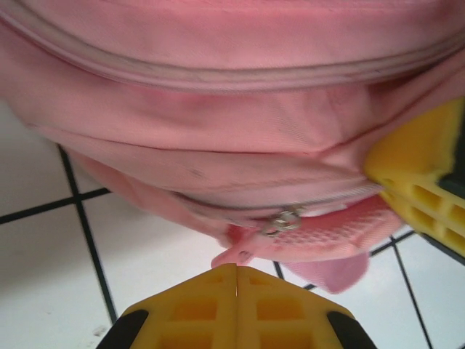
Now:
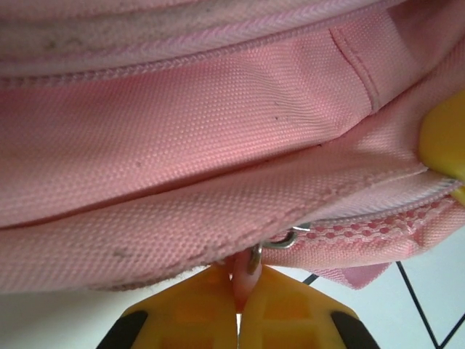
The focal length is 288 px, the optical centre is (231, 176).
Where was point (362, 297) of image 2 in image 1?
[371, 300]
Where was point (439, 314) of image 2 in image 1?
[440, 334]
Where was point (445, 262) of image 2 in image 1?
[450, 289]
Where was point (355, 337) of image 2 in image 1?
on the gripper
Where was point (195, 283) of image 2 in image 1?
on the gripper
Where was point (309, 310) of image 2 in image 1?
on the gripper
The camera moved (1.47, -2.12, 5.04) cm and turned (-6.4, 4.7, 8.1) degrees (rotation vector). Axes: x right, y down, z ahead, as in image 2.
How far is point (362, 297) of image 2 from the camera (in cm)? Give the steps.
In image 1: (371, 300)
Lens distortion: small
Without the rotation = (371, 300) rotated by (6.4, -4.7, -8.1) degrees = (351, 242)
Shift in y = 242 - 297 = -55 px
Pixels from centre = 242 - 176 = 66 px
Depth = (focal length * move down - pixels from centre * move ahead) / shift = (288 * (-2.12) - 66 * 5.04) / (-55) = (-610.56 - 332.64) / (-55) = -943.2 / (-55) = 17.1 cm
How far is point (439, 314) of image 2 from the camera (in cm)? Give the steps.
In image 1: (440, 334)
Lens distortion: small
Without the rotation = (440, 334) rotated by (6.4, -4.7, -8.1) degrees = (413, 262)
Shift in y = 262 - 314 = -52 px
Pixels from centre = 262 - 176 = 86 px
Depth = (focal length * move down - pixels from centre * move ahead) / shift = (288 * (-2.12) - 86 * 5.04) / (-52) = (-610.56 - 433.44) / (-52) = -1044 / (-52) = 20.1 cm
